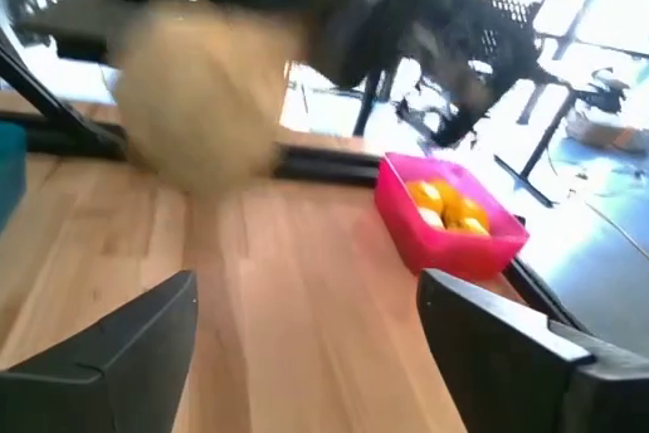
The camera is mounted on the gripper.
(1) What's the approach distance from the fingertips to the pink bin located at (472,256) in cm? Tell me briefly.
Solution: About 29.8 centimeters.
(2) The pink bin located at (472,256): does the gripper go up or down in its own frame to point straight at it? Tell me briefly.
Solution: Go down.
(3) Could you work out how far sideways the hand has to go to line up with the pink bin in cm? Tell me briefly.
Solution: Around 19.6 centimeters right.
